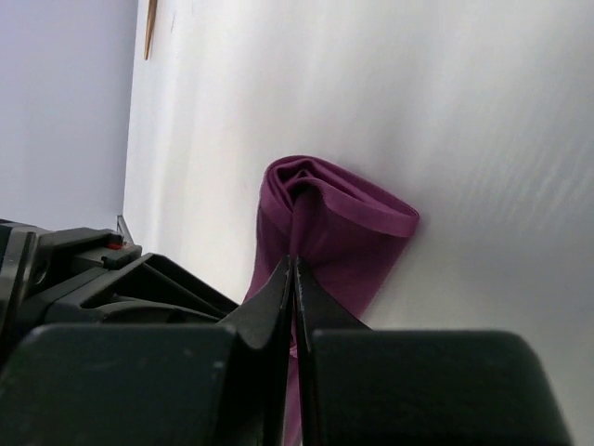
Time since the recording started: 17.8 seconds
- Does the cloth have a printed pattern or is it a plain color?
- Plain, solid color
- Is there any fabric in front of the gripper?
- Yes, there is.
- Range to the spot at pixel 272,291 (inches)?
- Around 4.1 inches.
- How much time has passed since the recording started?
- 17.8 seconds have passed since the recording started.
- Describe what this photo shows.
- A black gripper reaches in from the bottom of the view toward a folded purple-maroon cloth. The cloth lies on a pale, mostly bare surface. Part of a thin brown object shows near the top left.
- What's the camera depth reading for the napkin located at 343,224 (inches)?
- Maybe 5.5 inches.
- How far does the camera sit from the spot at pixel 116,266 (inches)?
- About 5.3 inches.
